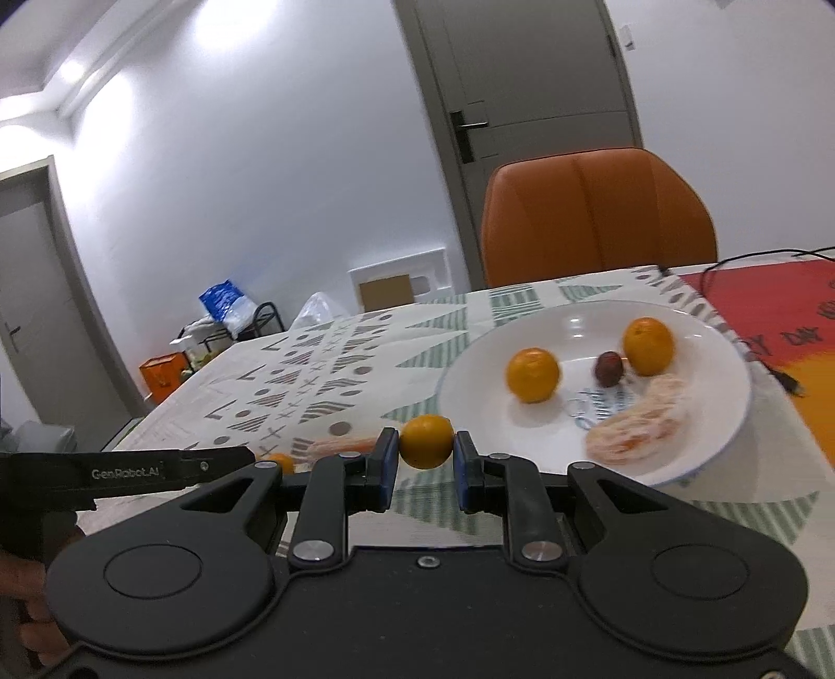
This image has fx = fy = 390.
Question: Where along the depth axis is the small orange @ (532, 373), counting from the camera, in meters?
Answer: Roughly 0.258 m.

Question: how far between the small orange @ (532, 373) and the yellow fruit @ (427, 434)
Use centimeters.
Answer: Roughly 14.7 cm.

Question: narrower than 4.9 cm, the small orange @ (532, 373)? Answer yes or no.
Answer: Yes.

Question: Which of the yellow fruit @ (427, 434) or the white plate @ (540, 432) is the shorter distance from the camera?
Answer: The yellow fruit.

